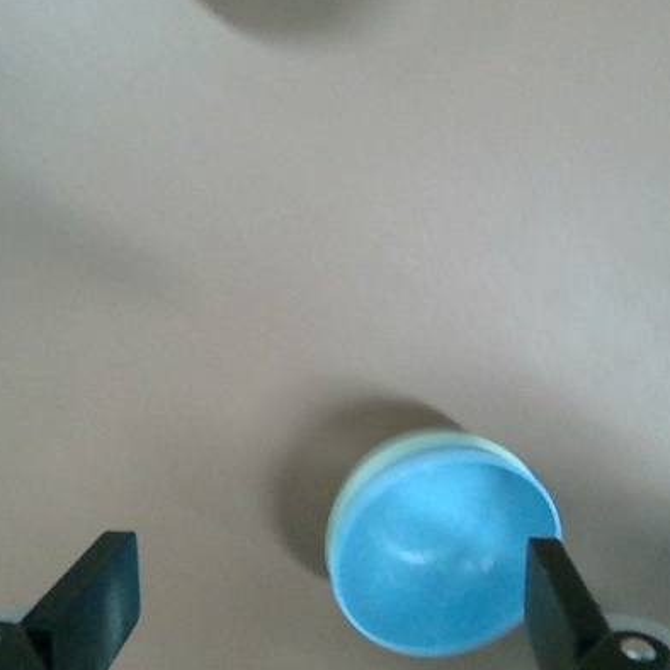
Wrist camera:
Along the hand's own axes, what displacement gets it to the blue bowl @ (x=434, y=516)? 4.8 cm to the right, 8.2 cm down and 24.7 cm forward
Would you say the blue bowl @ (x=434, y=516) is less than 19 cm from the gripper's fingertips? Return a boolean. false
